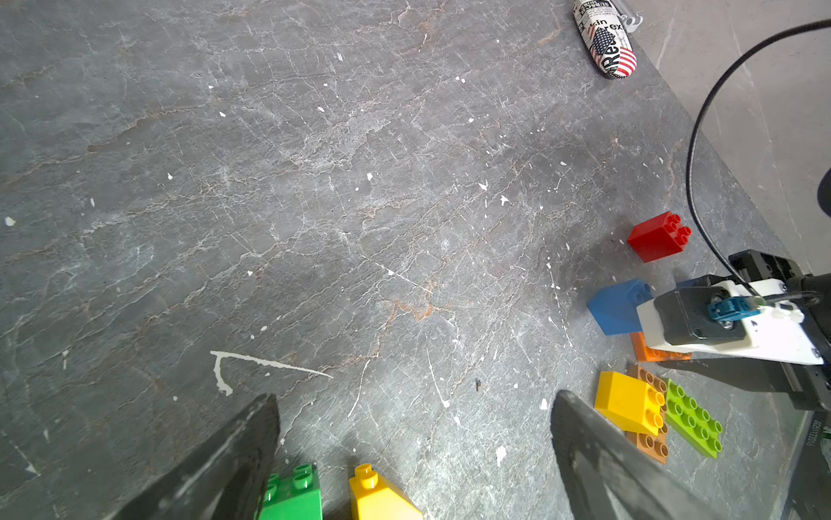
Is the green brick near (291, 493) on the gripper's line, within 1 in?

no

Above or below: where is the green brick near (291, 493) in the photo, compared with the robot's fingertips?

below

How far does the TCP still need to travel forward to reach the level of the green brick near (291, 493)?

approximately 0.4 in

